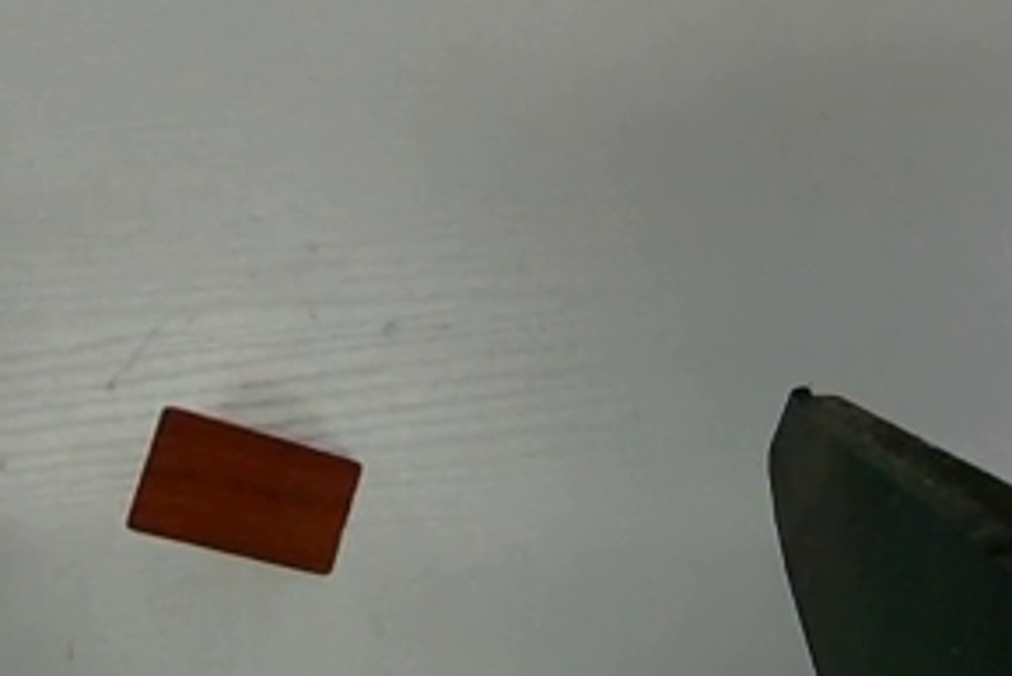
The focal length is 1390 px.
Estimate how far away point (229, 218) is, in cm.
36.4
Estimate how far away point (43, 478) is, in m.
0.358
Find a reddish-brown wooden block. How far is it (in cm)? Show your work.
Position in the image: (229, 488)
Endpoints: (228, 550), (262, 436)
Span in pixels = sqrt((262 - 228)^2 + (550 - 436)^2) = 119 px
True span: about 2.8 cm
Distance from the camera = focal length * true span / span in pixels = 1390 * 2.8 / 119 = 32.7 cm
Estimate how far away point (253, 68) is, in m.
0.371
